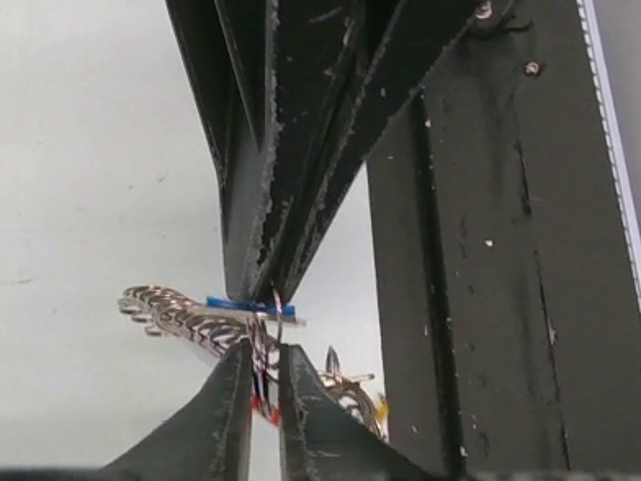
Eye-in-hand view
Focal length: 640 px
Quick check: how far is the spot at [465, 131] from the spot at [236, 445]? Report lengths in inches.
About 14.9 in.
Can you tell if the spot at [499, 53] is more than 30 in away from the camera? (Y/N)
N
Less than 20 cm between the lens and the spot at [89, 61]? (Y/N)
N
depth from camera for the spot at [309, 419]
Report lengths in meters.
The camera is 0.096 m from the spot at [309, 419].
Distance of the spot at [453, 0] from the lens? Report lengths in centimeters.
Approximately 11.6 cm.
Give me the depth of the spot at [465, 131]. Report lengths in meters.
I'd estimate 0.437 m.
